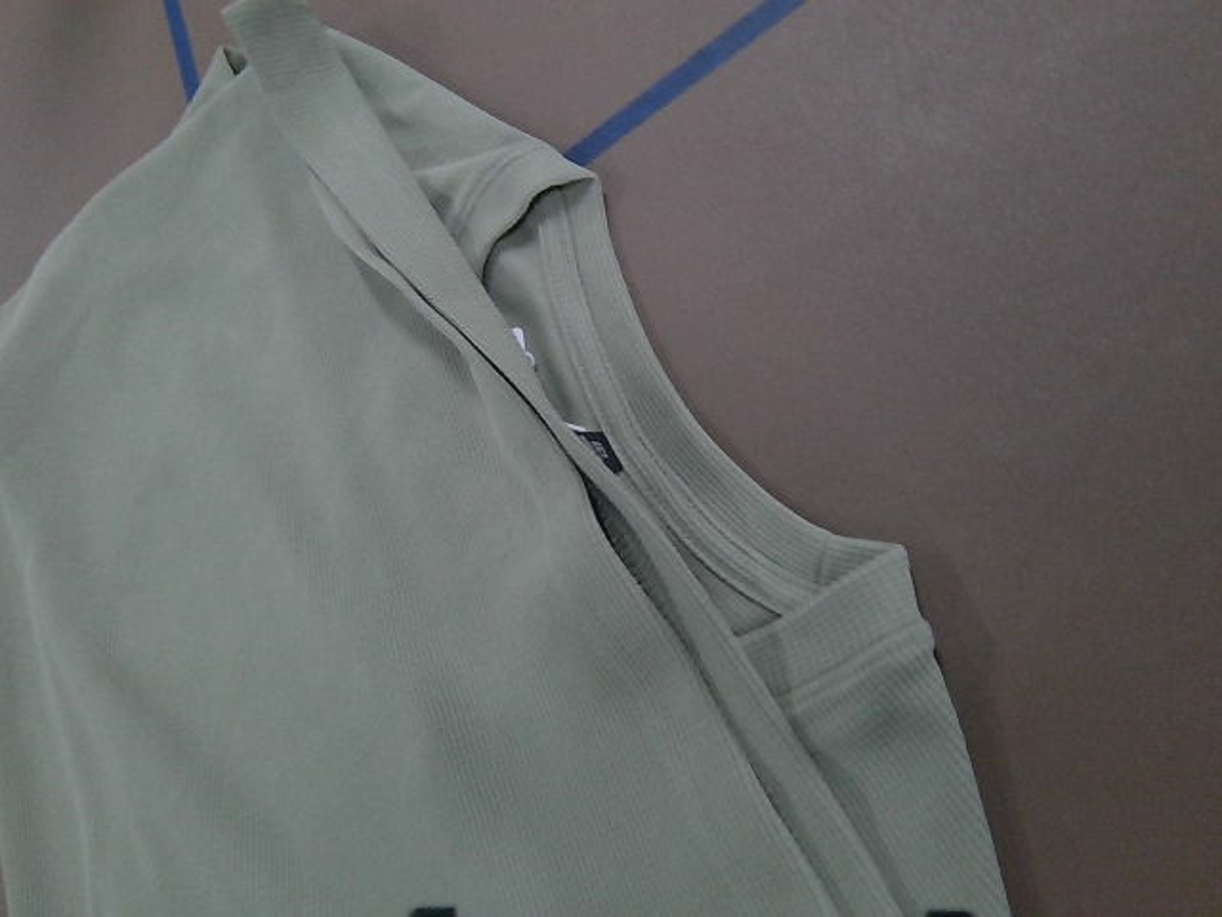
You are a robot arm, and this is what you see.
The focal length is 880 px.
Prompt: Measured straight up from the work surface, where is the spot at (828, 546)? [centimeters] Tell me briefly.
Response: It's 0.0 centimeters up.

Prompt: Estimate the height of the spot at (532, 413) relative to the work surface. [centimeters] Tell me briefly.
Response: It's 1.6 centimeters up.

